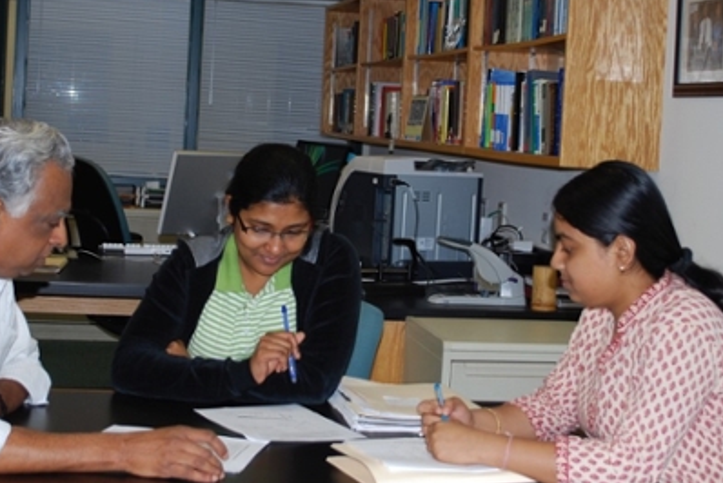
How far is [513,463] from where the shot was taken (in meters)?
1.82

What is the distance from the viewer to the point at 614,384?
201cm

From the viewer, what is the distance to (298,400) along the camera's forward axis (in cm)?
231

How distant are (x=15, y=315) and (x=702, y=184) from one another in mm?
2133

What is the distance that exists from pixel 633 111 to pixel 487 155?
71 cm

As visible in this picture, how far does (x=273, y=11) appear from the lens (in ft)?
24.5

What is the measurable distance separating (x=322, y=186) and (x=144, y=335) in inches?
137

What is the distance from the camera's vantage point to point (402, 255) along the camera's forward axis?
4.33 m

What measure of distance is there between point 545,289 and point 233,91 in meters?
4.03

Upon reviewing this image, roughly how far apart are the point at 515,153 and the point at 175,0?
3.93 metres

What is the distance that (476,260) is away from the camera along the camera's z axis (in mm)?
3964

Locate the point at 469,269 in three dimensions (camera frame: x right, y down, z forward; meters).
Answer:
(0.41, 0.11, 4.39)

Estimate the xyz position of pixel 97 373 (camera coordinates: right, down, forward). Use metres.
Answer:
(-1.47, 0.73, 6.37)

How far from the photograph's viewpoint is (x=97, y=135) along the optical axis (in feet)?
24.0

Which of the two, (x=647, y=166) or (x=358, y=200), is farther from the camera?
(x=358, y=200)

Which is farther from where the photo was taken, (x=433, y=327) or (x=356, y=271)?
(x=433, y=327)

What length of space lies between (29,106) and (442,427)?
5.97 metres

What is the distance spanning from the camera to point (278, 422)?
7.01ft

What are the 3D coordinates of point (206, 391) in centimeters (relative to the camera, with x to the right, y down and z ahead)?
(-31, 30, 227)

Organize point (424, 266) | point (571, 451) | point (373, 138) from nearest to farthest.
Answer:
point (571, 451) < point (424, 266) < point (373, 138)

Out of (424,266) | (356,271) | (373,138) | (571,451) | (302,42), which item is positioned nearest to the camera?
(571,451)

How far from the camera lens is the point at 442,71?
5452 mm
